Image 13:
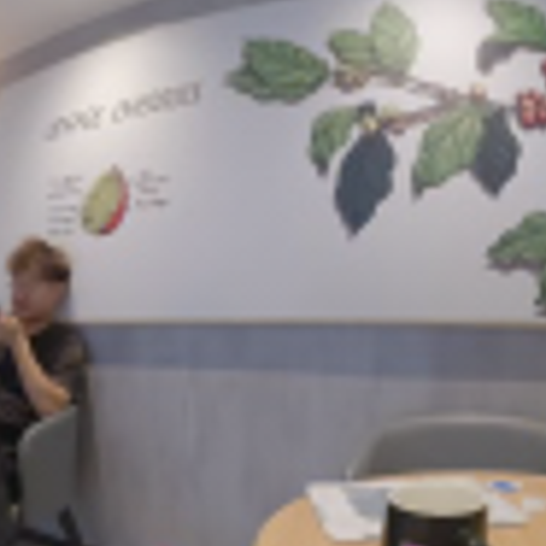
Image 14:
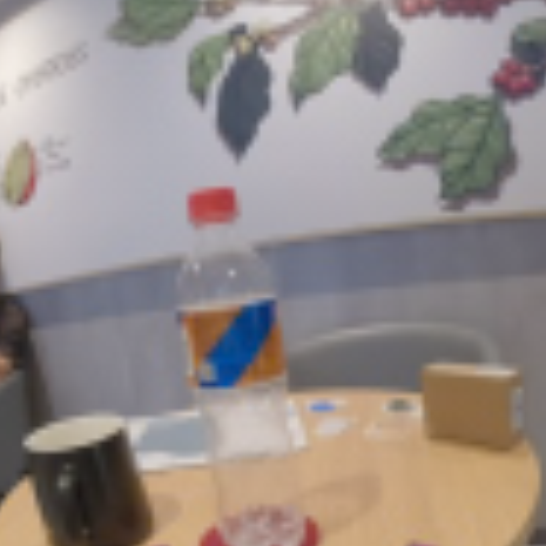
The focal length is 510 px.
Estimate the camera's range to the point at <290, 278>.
About 1.53 meters

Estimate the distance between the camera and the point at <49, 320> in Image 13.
About 1.85 meters

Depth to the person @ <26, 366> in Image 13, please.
About 1.55 meters

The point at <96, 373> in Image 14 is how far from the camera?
About 1.83 meters

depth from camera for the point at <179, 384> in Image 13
About 1.75 meters

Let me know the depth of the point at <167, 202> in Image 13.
About 1.80 meters

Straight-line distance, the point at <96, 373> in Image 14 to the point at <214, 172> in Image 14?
About 0.87 meters

